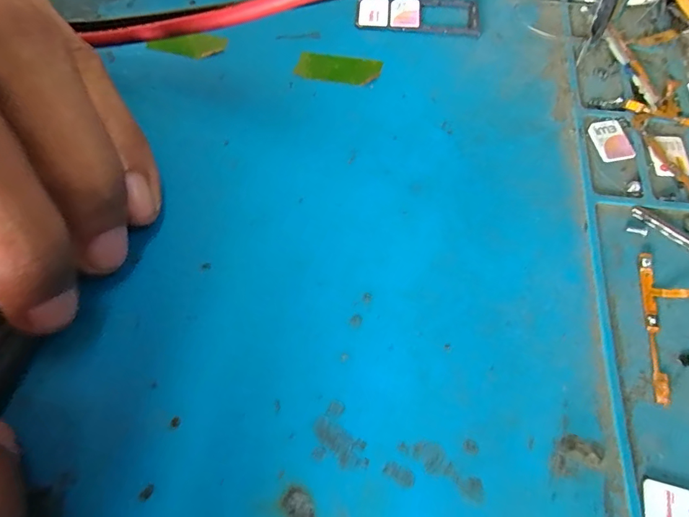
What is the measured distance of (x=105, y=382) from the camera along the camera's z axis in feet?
0.28

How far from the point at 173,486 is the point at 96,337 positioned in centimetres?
3.6

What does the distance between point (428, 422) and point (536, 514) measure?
0.079ft

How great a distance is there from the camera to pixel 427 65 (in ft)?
0.39

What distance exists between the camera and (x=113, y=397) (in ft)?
0.28

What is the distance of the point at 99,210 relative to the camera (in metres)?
0.08

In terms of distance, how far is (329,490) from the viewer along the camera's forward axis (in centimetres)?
7.8

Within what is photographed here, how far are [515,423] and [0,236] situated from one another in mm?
95

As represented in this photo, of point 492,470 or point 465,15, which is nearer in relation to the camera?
point 492,470

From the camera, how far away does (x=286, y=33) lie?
125mm

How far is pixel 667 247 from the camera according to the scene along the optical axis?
9.7 centimetres

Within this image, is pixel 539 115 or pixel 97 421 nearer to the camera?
pixel 97 421

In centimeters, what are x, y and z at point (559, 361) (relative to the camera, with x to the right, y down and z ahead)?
(4.5, 2.2, 8.7)

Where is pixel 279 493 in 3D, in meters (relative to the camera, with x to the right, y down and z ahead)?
(-0.012, 0.044, 0.078)

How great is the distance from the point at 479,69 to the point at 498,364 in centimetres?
8.5

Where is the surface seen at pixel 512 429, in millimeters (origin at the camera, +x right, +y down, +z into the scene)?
(33, 34, 82)

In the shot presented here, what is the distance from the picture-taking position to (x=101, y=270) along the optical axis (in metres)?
0.09

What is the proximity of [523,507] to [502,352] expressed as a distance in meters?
0.03

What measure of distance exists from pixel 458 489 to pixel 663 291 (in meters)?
0.06

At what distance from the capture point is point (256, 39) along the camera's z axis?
12.3 centimetres

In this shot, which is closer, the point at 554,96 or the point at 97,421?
the point at 97,421
